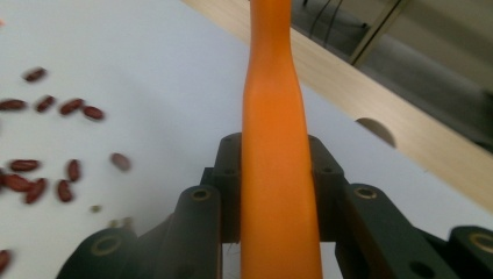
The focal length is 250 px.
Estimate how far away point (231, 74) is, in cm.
23.4
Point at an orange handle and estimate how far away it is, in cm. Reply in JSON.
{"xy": [279, 224], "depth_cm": 7.0}
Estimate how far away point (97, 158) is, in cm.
16.9
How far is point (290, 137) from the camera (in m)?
0.082
